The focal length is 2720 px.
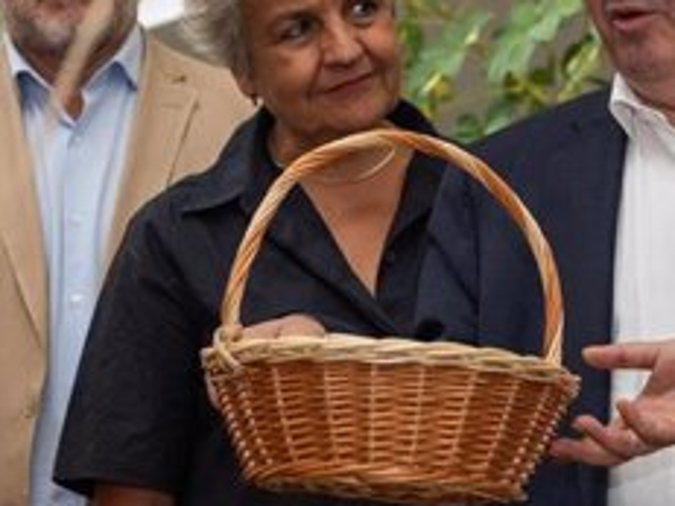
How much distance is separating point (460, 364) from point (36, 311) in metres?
1.08

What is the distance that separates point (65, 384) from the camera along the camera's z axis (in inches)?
131

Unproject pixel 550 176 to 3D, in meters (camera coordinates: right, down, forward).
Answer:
(0.21, -0.08, 2.71)

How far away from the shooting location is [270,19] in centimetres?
296

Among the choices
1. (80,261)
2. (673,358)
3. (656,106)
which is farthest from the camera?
(80,261)

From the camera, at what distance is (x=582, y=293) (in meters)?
2.64

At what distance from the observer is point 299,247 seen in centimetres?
292

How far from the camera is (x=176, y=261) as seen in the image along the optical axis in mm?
2938

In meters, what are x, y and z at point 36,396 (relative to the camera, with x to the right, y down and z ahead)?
(-0.36, 0.17, 3.28)

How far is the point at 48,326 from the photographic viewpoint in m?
3.32

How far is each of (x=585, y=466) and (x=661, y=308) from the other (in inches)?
6.7

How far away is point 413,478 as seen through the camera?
235cm

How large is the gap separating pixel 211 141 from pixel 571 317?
3.08 ft

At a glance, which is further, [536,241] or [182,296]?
[182,296]

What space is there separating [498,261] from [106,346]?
476 millimetres

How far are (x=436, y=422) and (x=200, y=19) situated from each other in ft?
2.69

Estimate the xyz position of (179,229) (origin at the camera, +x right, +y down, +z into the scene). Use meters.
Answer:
(-0.17, -0.03, 2.96)

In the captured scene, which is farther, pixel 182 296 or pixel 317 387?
pixel 182 296

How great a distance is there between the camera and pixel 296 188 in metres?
2.99

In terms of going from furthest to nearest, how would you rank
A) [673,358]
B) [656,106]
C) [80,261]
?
[80,261], [656,106], [673,358]

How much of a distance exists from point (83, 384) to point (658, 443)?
0.88 m

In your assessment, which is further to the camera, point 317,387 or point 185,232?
point 185,232

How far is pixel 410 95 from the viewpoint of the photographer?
5.01 metres
